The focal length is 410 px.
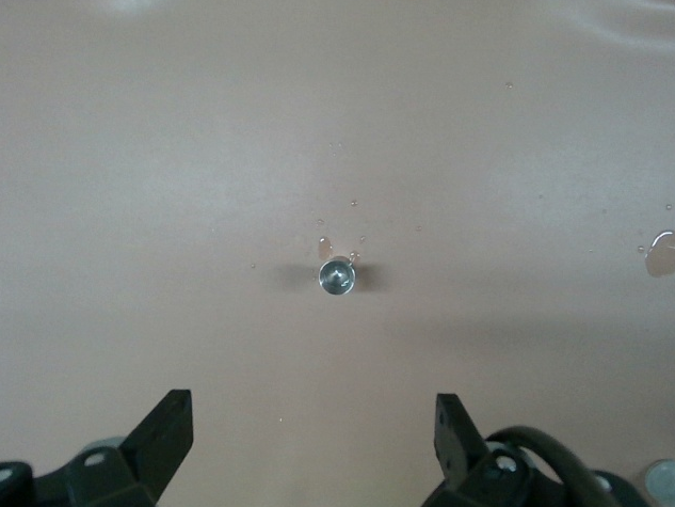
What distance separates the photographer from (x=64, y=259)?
0.685 metres

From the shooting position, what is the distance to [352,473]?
27.27 inches

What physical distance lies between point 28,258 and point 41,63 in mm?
317

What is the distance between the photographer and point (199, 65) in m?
0.654

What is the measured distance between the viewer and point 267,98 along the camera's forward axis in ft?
2.145

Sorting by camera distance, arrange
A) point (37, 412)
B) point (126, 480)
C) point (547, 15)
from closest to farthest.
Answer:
1. point (126, 480)
2. point (547, 15)
3. point (37, 412)

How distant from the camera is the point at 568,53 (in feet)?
2.069

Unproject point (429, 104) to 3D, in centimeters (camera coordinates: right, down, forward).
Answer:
(14.3, -23.3, 64.5)

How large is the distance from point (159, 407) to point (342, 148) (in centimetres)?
55.1

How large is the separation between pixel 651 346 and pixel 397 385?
0.415 meters

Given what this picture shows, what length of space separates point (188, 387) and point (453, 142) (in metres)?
0.592

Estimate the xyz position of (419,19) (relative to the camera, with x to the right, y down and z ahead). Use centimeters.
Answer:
(12.7, -36.0, 63.6)

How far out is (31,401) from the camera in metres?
0.706

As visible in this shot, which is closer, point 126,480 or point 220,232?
point 126,480

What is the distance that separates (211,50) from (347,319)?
479 millimetres

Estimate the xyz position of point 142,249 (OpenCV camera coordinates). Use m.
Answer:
(-0.321, -0.007, 0.679)

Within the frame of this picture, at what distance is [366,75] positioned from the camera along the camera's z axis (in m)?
0.645

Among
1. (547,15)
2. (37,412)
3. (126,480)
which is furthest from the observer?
(37,412)

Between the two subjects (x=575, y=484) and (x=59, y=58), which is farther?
(x=59, y=58)

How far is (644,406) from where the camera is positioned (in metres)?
0.666

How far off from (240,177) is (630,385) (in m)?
0.719

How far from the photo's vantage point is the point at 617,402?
0.667 m

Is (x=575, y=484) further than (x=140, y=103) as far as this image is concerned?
No
